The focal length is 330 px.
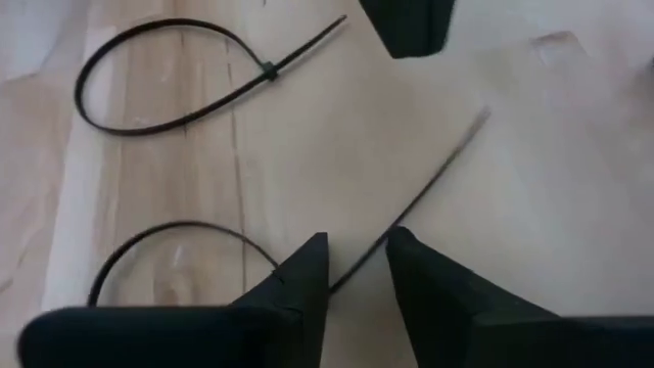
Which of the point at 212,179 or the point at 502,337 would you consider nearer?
the point at 502,337

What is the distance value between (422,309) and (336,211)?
0.131 ft

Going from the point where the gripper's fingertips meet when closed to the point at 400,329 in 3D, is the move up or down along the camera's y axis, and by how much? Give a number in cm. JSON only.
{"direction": "down", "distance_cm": 2.2}

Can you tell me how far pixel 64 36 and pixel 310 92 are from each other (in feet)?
0.412

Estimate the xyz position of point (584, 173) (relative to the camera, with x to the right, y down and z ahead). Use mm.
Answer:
(79, -4, 101)

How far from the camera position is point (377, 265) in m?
0.099

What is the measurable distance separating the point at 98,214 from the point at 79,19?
102 mm

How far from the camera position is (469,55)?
0.121 metres

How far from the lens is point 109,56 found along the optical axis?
0.482 feet

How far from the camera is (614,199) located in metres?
0.097

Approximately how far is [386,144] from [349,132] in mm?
13

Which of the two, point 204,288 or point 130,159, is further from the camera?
point 130,159

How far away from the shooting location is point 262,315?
0.036m

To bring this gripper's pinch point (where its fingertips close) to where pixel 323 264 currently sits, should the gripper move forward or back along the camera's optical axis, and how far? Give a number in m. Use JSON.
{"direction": "back", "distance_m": 0.027}

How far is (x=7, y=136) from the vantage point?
0.138 meters

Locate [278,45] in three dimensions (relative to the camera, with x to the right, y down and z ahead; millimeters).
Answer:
(-20, -56, 132)

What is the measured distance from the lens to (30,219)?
0.402 ft

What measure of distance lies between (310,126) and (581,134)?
89 mm

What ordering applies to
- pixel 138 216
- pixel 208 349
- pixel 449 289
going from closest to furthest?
pixel 208 349, pixel 449 289, pixel 138 216

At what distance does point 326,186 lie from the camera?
109 millimetres

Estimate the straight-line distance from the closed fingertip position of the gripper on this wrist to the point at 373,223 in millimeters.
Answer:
10

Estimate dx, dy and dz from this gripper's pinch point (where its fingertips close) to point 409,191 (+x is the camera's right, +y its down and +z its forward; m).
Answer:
(0.015, -0.017, -0.004)

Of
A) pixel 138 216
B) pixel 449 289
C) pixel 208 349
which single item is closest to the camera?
pixel 208 349

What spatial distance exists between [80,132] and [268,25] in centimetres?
9.0

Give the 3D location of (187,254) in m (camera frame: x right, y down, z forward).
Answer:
(-0.046, 0.022, 0.107)

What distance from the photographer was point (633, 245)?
92mm

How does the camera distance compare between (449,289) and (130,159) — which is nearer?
(449,289)
